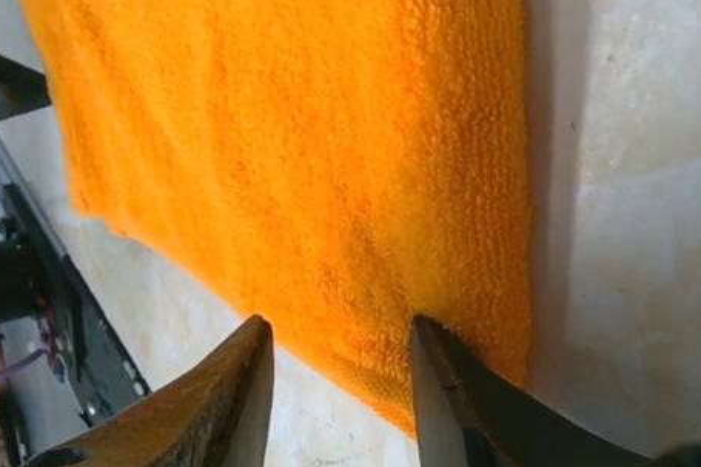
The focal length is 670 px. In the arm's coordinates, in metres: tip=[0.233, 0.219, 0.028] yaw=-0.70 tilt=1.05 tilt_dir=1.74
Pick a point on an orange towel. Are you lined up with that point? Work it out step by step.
Orange towel: pixel (270, 2)
Going straight down, the gripper lands at: (392, 315)
Error right in the image ≈ -0.041 m
Error up in the image ≈ 0.071 m
Image right, in the arm's axes = (cos(yaw), sin(yaw)) = (cos(-0.70), sin(-0.70)) = (0.765, -0.644)
Image up, in the arm's axes = (-sin(yaw), cos(yaw)) = (0.644, 0.765)
Move = error right · image right + error up · image up = -0.041 · (0.765, -0.644) + 0.071 · (0.644, 0.765) = (0.014, 0.081) m
Target = tip + move = (0.233, 0.219) + (0.014, 0.081) = (0.247, 0.300) m
Distance to move = √(0.014² + 0.081²) = 0.082 m
Lined up (within 0.02 m)? 0.082 ≥ 0.02, so no
